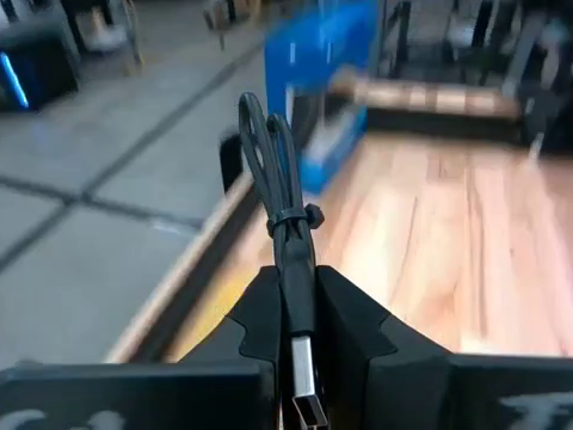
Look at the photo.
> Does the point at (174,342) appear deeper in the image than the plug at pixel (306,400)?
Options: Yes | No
Yes
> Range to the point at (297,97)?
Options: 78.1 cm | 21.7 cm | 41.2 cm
41.2 cm
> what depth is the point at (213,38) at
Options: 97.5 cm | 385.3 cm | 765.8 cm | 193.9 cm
385.3 cm
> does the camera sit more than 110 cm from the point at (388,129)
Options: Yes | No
No
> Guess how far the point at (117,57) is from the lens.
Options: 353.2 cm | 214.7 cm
353.2 cm
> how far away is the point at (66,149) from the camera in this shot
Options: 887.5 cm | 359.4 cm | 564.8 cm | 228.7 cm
228.7 cm
